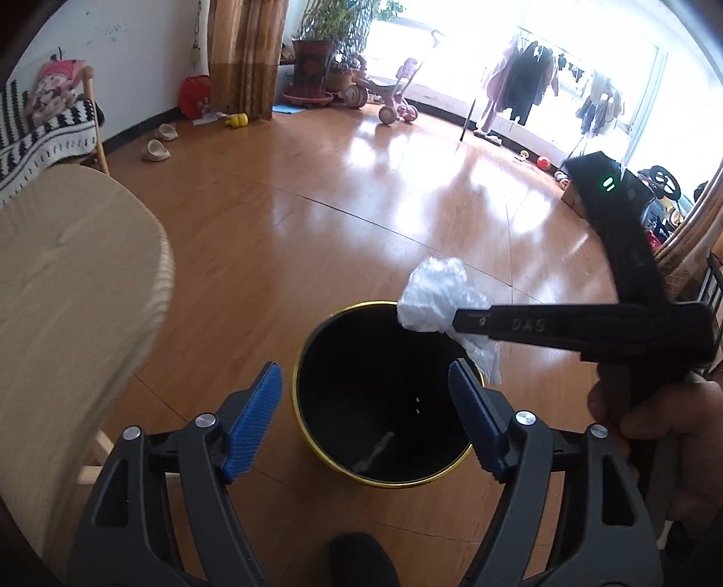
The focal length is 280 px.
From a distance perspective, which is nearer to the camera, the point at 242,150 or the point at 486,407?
the point at 486,407

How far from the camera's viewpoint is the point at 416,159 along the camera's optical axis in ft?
4.705

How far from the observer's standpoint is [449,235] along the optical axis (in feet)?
3.247

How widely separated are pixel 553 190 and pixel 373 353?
7.837 ft

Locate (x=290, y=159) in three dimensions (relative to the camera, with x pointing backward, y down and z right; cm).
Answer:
(-115.5, -61.9, -33.4)

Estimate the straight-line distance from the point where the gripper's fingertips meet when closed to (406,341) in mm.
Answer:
311

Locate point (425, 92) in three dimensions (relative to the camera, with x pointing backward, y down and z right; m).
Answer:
(-2.316, -2.107, 0.659)

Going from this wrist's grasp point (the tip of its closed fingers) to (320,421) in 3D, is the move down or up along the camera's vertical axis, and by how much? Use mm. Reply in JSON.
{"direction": "down", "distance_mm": 195}

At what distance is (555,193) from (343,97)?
199.5 cm

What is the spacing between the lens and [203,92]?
137.3 cm

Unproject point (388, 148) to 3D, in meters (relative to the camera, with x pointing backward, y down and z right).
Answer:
(-1.464, -0.845, 0.150)

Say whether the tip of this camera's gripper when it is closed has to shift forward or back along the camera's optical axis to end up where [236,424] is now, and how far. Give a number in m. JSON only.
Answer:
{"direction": "back", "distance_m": 0.059}

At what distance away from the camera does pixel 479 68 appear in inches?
73.15

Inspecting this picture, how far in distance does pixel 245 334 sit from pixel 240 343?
0.97 inches

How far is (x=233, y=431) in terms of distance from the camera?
6.8 centimetres

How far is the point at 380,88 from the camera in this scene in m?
1.763

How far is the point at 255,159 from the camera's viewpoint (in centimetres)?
111.5

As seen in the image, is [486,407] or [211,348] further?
[211,348]

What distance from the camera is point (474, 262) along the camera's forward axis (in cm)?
92.0

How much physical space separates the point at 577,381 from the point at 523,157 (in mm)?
2562

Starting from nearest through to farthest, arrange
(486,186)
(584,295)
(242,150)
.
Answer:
(584,295) < (242,150) < (486,186)

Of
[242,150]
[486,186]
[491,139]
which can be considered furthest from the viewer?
[491,139]

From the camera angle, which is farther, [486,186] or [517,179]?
[517,179]

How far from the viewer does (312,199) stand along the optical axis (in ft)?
3.158

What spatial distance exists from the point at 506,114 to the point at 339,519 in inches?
100.53

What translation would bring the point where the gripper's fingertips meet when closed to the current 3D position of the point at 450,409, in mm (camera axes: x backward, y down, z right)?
(-265, 149, 138)

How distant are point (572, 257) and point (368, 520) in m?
1.500
